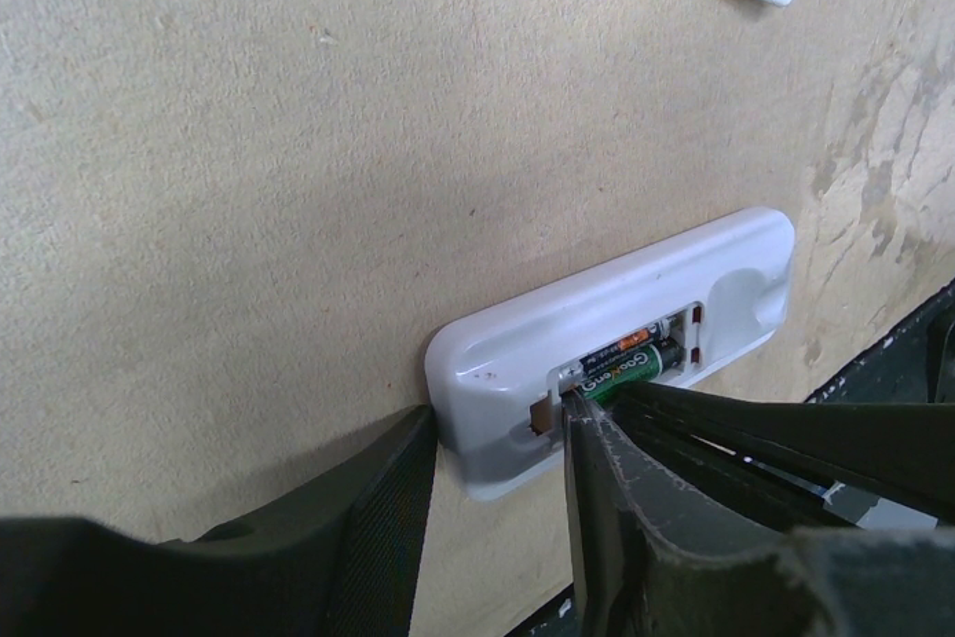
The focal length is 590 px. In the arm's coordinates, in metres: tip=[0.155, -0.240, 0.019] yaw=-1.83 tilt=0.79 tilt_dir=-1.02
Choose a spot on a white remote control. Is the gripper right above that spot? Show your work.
White remote control: at (717, 274)
Where the gripper would land: (507, 408)
Gap right in the picture ~ 0.067 m
Gap up in the picture ~ 0.027 m
Picture right, in the arm's axes = (cos(yaw), sin(yaw)) = (cos(-1.83), sin(-1.83)) = (-0.256, -0.967)
Picture up, in the arm's axes = (-sin(yaw), cos(yaw)) = (0.967, -0.256)
Move = gap right * picture right + gap up * picture up = 0.067 * (-0.256, -0.967) + 0.027 * (0.967, -0.256) = (0.009, -0.072) m
Target = tip + move = (0.155, -0.240) + (0.009, -0.072) = (0.164, -0.312) m
Distance to move = sqrt(0.009**2 + (-0.072)**2) = 0.073 m
Lined up (within 0.02 m)? 0.073 >= 0.02, so no
